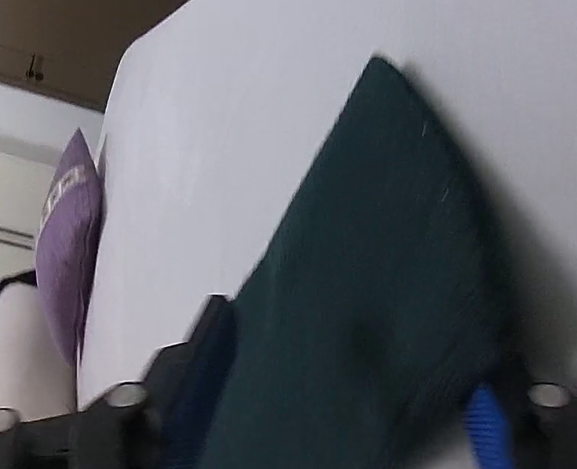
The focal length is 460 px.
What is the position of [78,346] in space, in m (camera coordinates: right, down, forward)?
(-0.500, 0.269, 0.989)

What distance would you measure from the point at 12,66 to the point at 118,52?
2.158 ft

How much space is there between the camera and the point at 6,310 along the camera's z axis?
123.3 cm

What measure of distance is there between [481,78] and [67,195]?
1052 millimetres

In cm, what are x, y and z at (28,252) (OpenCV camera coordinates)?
(-151.3, 13.1, 236.9)

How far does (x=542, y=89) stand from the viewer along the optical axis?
0.129 metres

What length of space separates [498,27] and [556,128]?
0.168ft

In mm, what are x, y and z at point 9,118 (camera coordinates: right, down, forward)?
(-1630, -617, 2242)

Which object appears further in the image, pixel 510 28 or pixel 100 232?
pixel 100 232

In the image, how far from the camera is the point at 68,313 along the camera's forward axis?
935 mm

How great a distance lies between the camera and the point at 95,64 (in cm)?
234.9

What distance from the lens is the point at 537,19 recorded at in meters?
0.132

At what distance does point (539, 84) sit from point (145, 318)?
474 millimetres

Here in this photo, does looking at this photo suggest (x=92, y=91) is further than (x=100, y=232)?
Yes

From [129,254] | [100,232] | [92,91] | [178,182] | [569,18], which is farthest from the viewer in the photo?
[92,91]

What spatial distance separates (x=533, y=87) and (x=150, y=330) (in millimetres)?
441

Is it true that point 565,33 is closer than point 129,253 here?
Yes

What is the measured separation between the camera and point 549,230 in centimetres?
12.2

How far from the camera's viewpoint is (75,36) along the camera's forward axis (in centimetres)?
223.8

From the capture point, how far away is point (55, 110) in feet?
7.703

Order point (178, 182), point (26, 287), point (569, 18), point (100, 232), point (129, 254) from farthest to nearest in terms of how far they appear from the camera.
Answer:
point (26, 287), point (100, 232), point (129, 254), point (178, 182), point (569, 18)

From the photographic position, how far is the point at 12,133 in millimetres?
2267

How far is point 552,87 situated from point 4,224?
275.4cm
